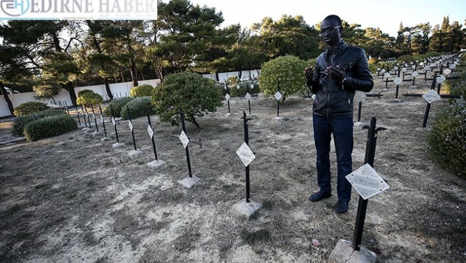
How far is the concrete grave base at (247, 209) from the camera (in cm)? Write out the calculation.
Endpoints: (232, 208), (262, 205)
True size: about 39.7 cm
Size in the image = sqrt((262 - 232)^2 + (208 - 205)^2) = 30 px
Focal length: about 220 px
Distance = focal length * true size / size in the image = 220 * 39.7 / 30 = 291.1 cm
